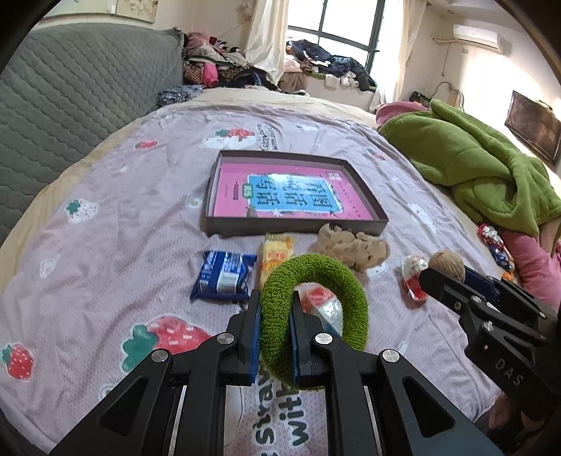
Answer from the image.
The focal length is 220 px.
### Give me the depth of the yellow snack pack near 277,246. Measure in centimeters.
27.4 centimeters

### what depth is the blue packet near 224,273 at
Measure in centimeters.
24.1 centimeters

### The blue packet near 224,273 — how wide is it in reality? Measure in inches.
2.3 inches

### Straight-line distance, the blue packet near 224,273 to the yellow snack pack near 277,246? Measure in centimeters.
7.5 centimeters

